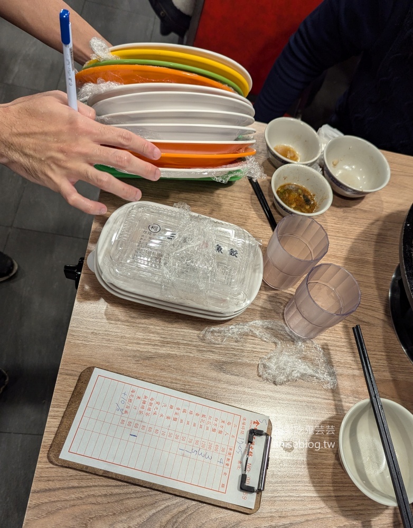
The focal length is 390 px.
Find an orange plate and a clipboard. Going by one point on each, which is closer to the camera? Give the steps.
Orange plate: at (143, 75), depth: about 50.0 cm
Clipboard: at (161, 487), depth: about 41.6 cm
Comparison: 41.6 < 50.0
Answer: clipboard
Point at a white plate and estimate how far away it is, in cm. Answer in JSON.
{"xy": [190, 305], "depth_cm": 48.6}
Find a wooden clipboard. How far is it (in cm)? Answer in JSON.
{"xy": [117, 475], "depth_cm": 41.4}
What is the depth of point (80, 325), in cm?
47.8
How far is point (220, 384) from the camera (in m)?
0.48
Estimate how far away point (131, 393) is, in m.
0.45
